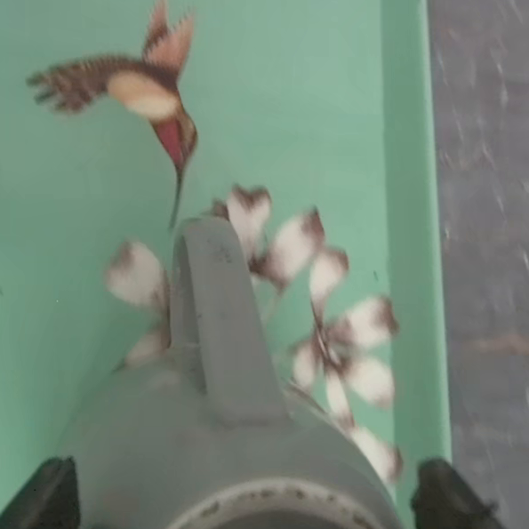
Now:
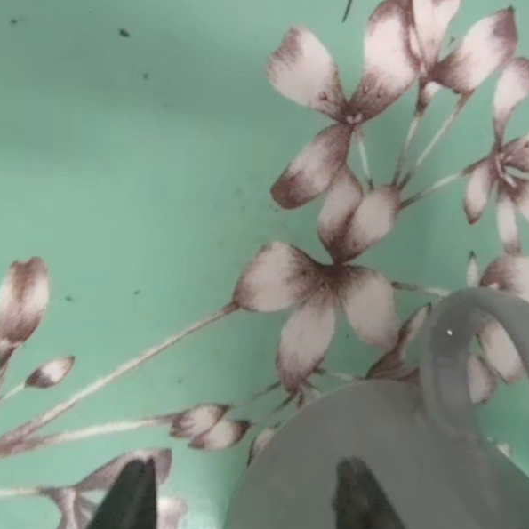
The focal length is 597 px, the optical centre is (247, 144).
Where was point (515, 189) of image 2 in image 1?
[340, 364]
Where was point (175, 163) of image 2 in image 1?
[23, 363]
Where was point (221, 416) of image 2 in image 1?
out of view
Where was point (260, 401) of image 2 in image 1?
out of view
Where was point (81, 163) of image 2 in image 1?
out of view
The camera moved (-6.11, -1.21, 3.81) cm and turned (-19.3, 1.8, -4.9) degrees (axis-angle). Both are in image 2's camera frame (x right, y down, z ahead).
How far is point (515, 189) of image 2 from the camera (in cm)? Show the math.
Same point in image 1: (340, 364)
Lens distortion: small, but non-square pixels can throw off triangulation
Depth: about 18.6 cm
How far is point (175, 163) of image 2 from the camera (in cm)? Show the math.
Same point in image 1: (23, 363)
Lens distortion: small, but non-square pixels can throw off triangulation
Depth: about 16.0 cm
